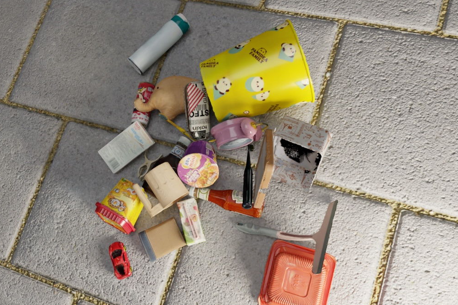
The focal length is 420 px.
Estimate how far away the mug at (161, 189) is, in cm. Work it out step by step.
Endpoints: (141, 201), (178, 176)
True size: about 12.3 cm
Size in the image = sqrt((178 - 141)^2 + (201 - 176)^2) = 45 px
Depth = focal length * true size / size in the image = 420 * 12.3 / 45 = 114.8 cm
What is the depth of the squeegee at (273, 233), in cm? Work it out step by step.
Endpoints: (235, 226), (337, 203)
True size: about 26.9 cm
Size in the image = sqrt((337 - 235)^2 + (226 - 203)^2) = 105 px
Depth = focal length * true size / size in the image = 420 * 26.9 / 105 = 107.6 cm
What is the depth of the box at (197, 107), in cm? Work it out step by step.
Endpoints: (196, 80), (199, 139)
True size: about 16.6 cm
Size in the image = sqrt((199 - 196)^2 + (139 - 80)^2) = 59 px
Depth = focal length * true size / size in the image = 420 * 16.6 / 59 = 118.2 cm
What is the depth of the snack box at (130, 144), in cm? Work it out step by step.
Endpoints: (105, 163), (147, 131)
True size: about 15.6 cm
Size in the image = sqrt((147 - 105)^2 + (163 - 131)^2) = 53 px
Depth = focal length * true size / size in the image = 420 * 15.6 / 53 = 123.6 cm
